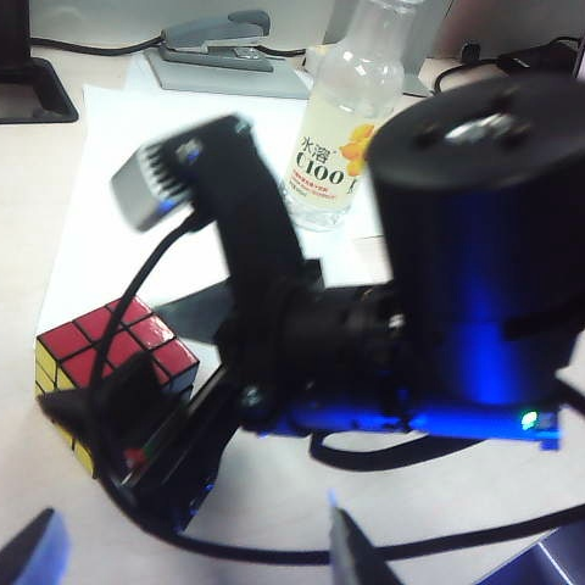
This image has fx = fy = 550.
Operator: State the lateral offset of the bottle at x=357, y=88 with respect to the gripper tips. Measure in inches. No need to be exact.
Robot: right: 3
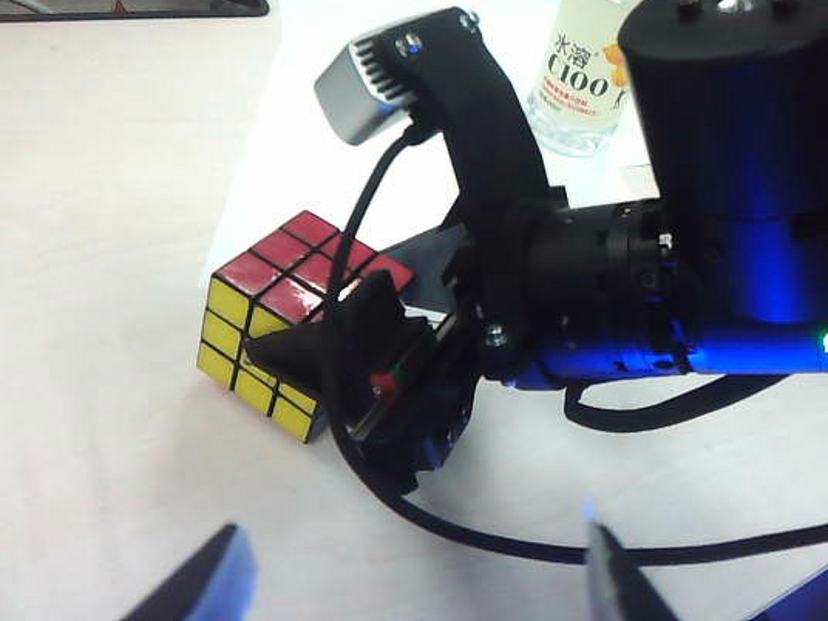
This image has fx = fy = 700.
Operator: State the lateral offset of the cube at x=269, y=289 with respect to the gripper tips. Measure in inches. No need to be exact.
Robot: left: 3
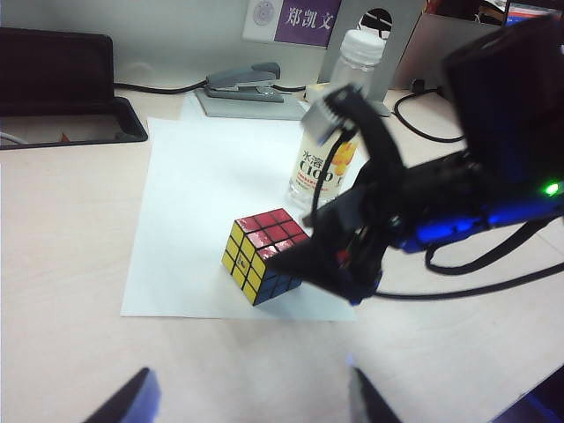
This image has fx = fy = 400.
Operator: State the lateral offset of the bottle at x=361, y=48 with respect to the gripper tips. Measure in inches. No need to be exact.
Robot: right: 3
